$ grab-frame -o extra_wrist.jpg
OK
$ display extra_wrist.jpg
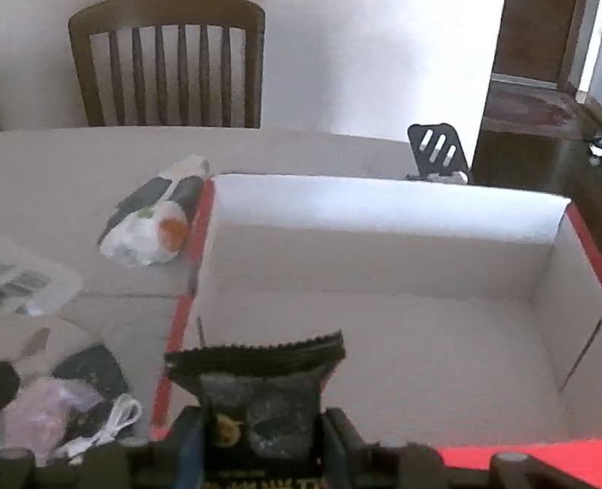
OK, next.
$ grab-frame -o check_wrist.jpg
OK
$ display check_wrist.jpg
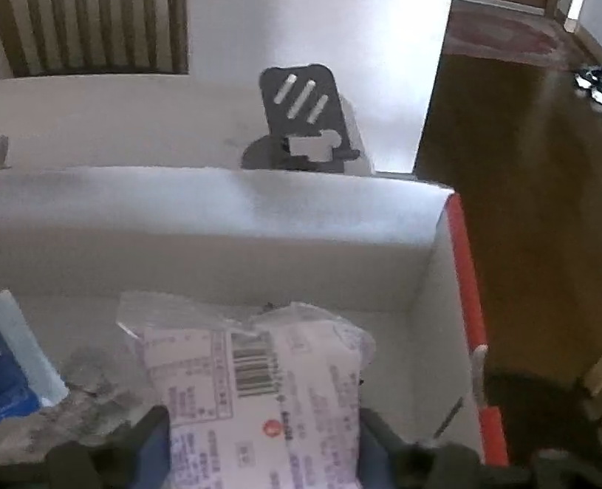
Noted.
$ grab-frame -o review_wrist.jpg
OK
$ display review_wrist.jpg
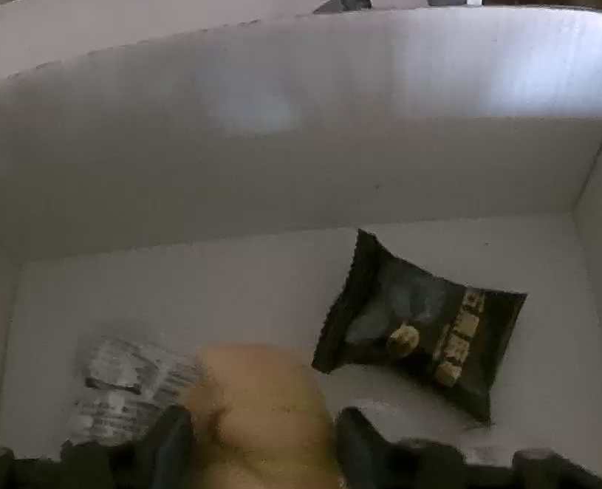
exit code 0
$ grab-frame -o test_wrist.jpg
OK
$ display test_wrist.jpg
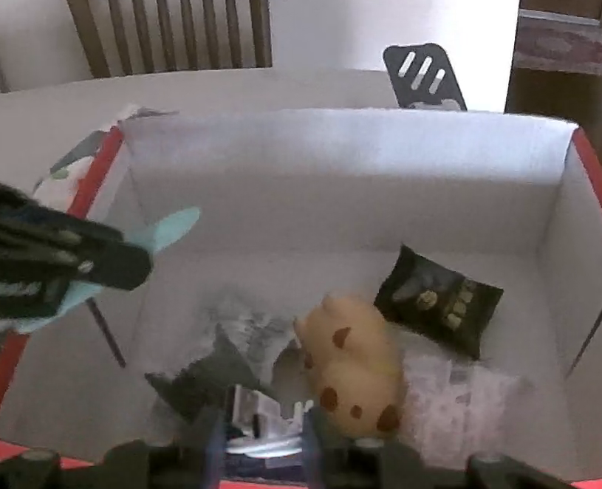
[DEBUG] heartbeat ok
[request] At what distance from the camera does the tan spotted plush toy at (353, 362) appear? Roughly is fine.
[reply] ~263 mm.
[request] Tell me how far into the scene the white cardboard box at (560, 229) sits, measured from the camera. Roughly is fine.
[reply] ~320 mm.
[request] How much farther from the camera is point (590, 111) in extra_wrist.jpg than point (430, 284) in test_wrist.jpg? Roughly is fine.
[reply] 2381 mm.
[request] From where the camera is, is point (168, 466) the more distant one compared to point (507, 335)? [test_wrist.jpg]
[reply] No.
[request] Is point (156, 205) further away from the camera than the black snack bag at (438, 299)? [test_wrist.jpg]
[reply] Yes.
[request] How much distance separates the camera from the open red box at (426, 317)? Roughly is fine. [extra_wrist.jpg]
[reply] ~440 mm.
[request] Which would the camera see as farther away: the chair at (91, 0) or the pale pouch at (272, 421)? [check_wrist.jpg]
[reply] The chair.
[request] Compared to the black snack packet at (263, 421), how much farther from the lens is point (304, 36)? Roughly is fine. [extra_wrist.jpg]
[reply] ~1110 mm.
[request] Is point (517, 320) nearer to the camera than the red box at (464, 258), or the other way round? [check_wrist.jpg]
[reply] The red box at (464, 258).
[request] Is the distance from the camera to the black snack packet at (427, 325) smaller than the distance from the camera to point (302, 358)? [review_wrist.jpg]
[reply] Yes.
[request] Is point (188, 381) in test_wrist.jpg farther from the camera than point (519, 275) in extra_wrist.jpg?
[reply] No.
